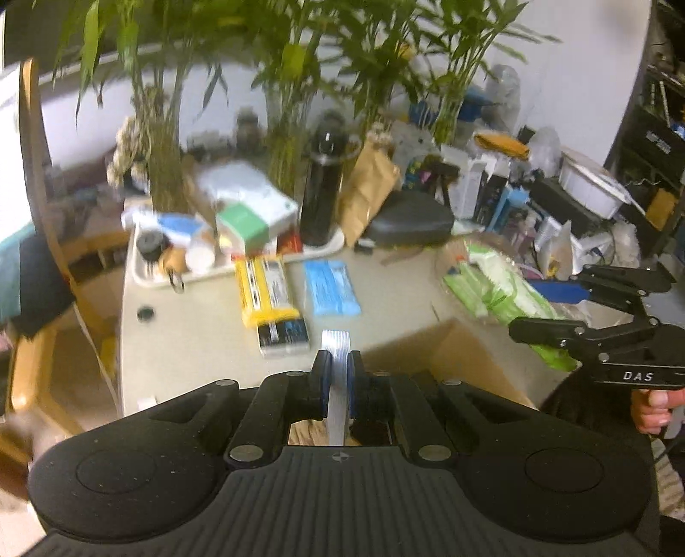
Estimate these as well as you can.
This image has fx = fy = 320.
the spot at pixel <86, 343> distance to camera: 0.82 m.
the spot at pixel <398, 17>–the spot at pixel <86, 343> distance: 1.29 m.
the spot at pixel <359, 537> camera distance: 0.04 m.
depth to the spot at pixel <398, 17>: 0.48 m.
